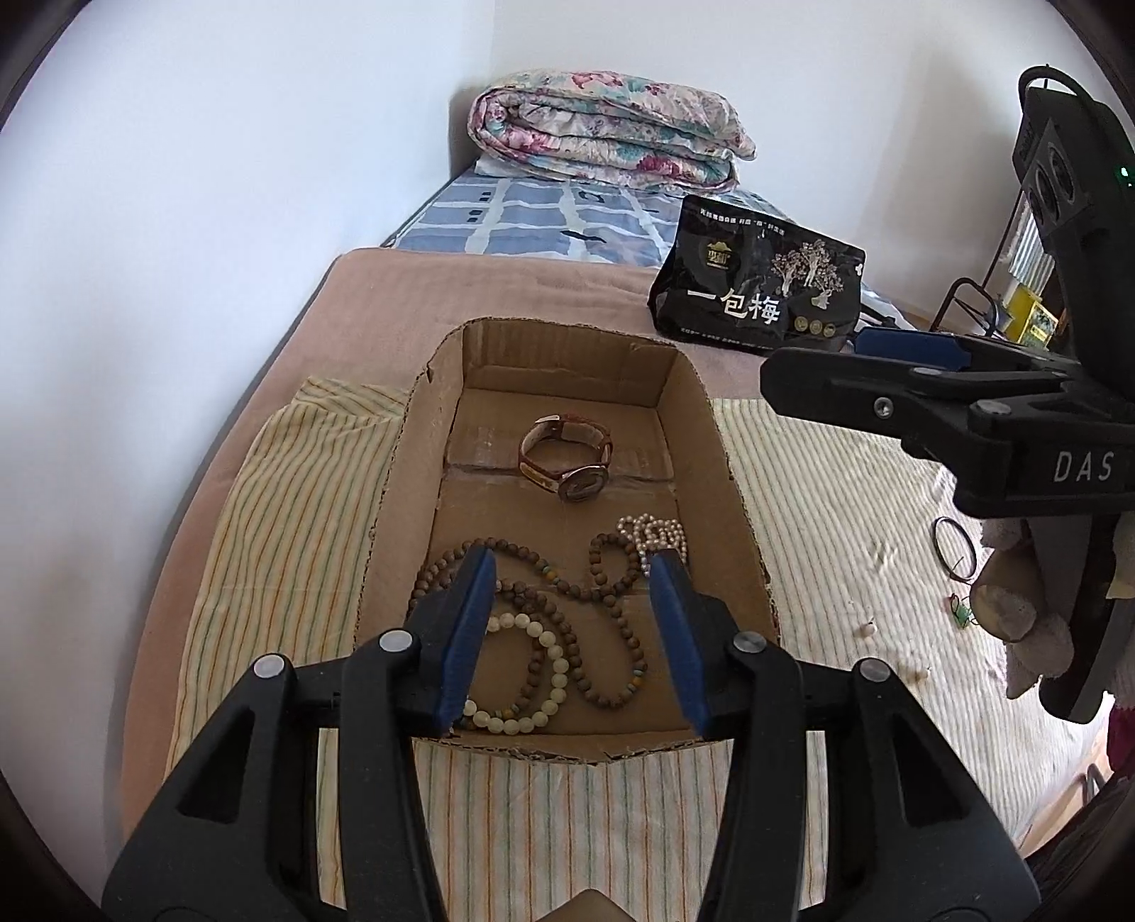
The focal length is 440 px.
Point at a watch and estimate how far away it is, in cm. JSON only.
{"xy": [573, 484], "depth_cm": 26.0}
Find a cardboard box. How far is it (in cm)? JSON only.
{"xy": [455, 484], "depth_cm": 26.7}
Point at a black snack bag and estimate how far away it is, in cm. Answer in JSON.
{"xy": [746, 279], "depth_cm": 39.7}
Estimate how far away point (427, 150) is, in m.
0.710
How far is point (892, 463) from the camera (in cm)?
34.5
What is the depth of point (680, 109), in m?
0.806
